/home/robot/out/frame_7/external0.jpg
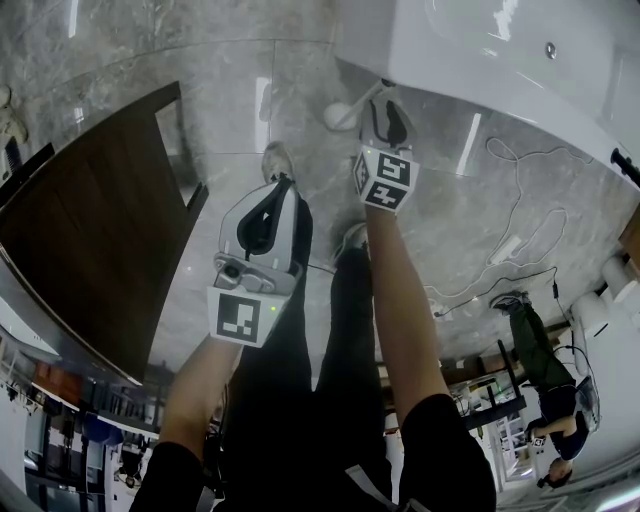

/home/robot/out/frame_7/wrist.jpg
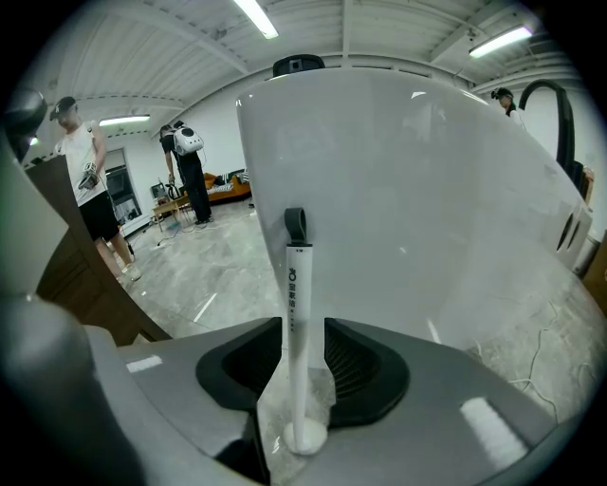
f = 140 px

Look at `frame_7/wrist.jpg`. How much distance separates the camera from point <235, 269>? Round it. 32 inches
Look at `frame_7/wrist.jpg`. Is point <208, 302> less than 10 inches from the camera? nope
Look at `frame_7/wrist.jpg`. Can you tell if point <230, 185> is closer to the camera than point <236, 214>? nope
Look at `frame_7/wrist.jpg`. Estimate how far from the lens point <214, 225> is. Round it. 63 inches
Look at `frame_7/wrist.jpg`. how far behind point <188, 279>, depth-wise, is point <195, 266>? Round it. 5 inches
